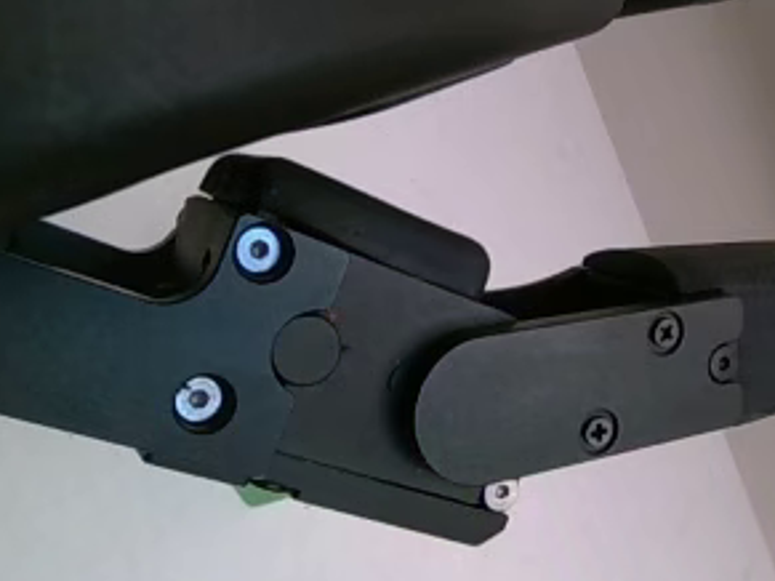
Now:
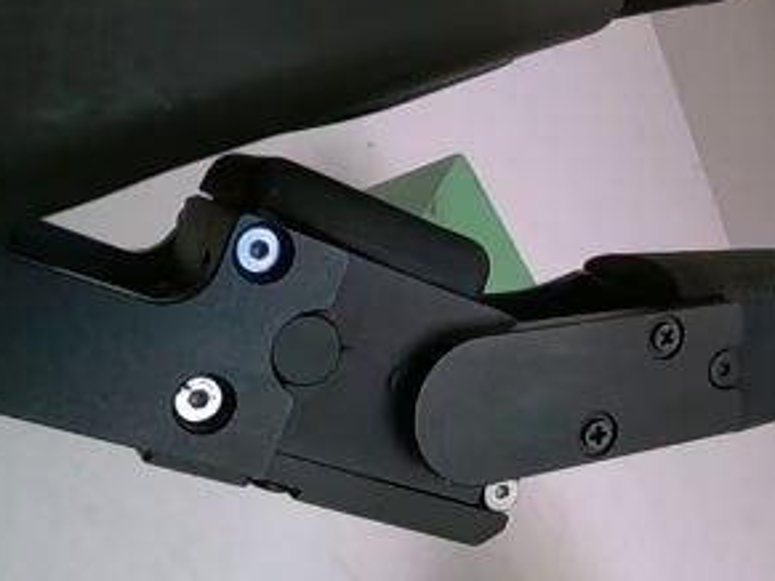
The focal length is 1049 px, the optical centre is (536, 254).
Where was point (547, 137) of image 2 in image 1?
[462, 163]
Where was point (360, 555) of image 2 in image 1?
out of view
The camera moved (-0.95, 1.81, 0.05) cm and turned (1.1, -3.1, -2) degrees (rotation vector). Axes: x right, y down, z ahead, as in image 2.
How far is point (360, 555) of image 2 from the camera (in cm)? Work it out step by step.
Match in image 1: out of view, so can't triangulate
Depth by eye ≈ 24.0 cm
